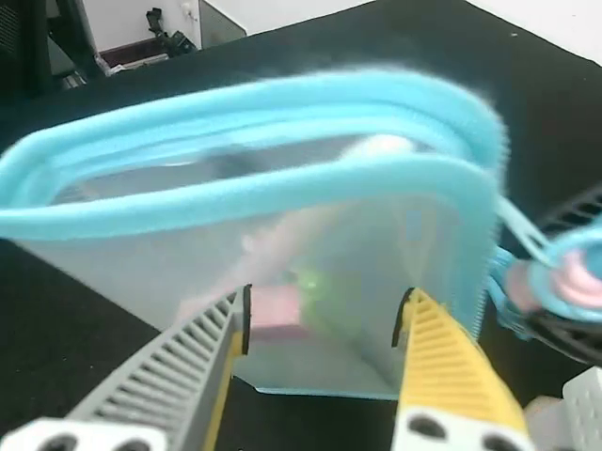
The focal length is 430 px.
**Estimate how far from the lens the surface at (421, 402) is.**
It's roughly 8.2cm from the lens.

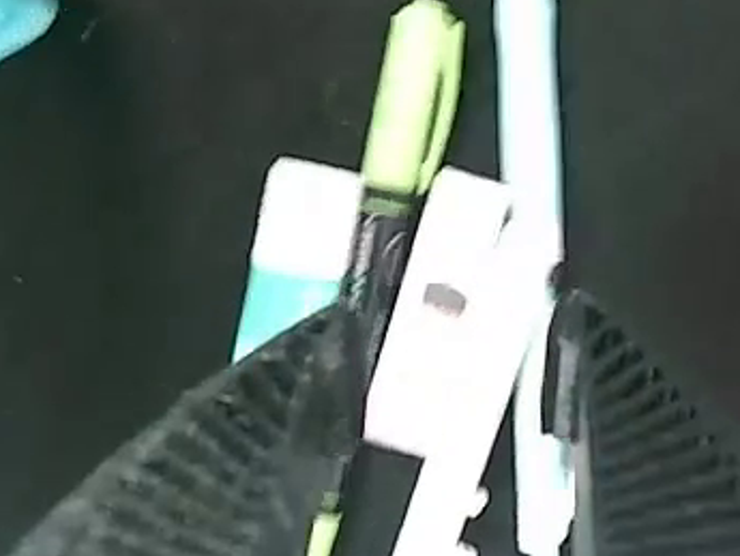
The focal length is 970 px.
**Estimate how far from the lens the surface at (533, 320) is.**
It's roughly 21.4cm from the lens.

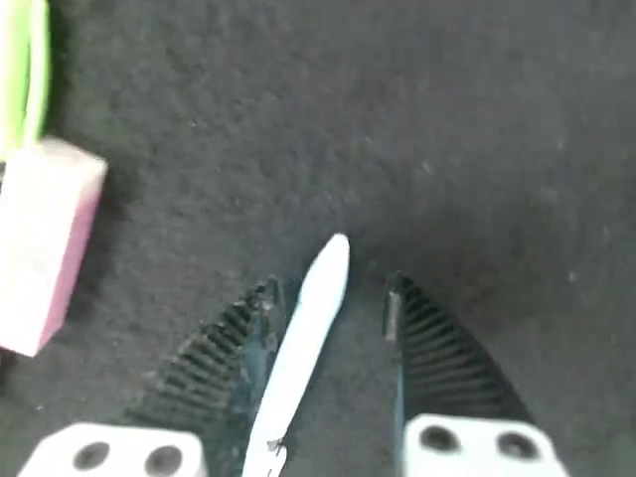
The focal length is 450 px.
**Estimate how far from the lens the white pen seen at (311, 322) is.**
It's roughly 12.8cm from the lens.

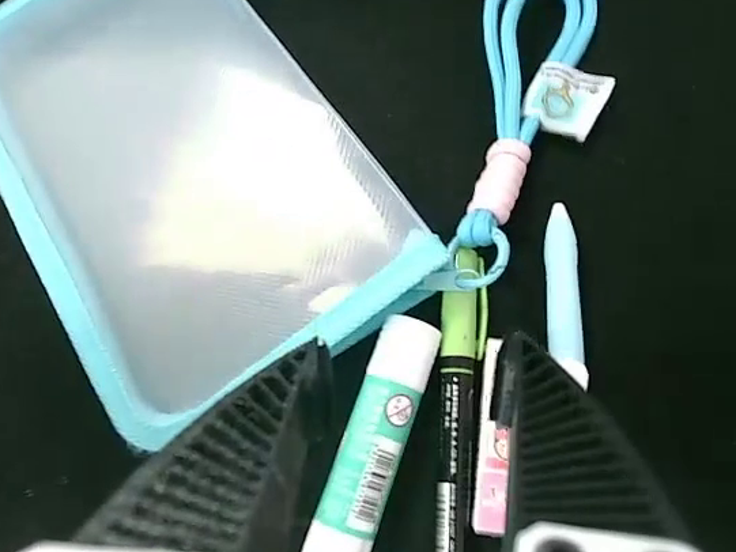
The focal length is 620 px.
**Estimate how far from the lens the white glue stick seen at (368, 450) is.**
It's roughly 19.9cm from the lens.

